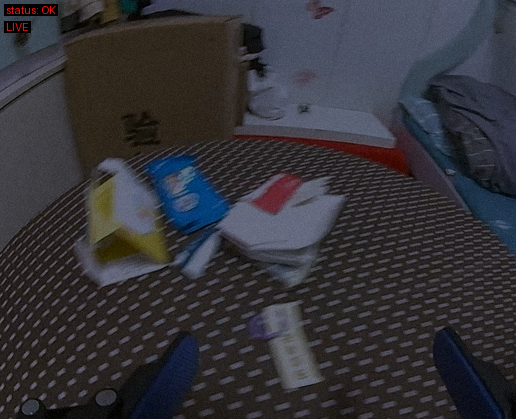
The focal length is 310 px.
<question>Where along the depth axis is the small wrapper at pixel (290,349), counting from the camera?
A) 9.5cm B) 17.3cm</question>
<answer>B</answer>
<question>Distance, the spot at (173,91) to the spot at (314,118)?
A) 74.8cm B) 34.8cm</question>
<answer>A</answer>
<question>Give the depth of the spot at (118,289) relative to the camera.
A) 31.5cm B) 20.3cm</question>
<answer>B</answer>
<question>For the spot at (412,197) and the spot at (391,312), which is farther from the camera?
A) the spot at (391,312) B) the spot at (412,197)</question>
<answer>B</answer>
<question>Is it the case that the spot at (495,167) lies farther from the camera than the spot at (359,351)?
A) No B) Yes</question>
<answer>B</answer>
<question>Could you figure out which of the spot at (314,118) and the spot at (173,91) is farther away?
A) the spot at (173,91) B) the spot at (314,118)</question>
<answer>B</answer>
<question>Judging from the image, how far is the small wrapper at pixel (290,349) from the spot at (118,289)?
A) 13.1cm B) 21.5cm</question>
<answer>A</answer>
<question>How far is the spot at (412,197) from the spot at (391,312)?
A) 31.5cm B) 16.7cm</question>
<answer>B</answer>
